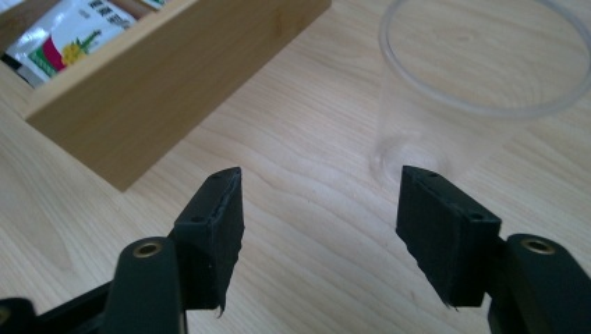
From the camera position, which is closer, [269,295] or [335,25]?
[269,295]

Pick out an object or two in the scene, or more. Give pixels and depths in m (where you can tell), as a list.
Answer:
- cup (481,89)
- box wall (174,84): 0.175 m

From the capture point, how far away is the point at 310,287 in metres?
0.155

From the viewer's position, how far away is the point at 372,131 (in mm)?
201

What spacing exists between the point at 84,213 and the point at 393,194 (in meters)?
0.187

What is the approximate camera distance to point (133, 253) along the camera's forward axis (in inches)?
2.44

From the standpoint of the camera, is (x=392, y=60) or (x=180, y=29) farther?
(x=180, y=29)

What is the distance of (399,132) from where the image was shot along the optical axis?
0.134m

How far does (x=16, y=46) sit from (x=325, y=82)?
187 mm

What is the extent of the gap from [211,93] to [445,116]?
15.0 centimetres

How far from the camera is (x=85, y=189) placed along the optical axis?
0.627 feet

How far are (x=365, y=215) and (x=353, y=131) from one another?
5.9 centimetres

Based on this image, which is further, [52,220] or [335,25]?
[335,25]

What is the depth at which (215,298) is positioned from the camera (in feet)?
0.226

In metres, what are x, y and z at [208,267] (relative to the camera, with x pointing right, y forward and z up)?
(-0.019, 0.067, -0.022)

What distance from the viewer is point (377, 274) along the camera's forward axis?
0.157 metres

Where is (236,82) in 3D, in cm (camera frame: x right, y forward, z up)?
(-4.2, 21.8, 6.1)

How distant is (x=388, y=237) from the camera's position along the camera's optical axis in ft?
0.546
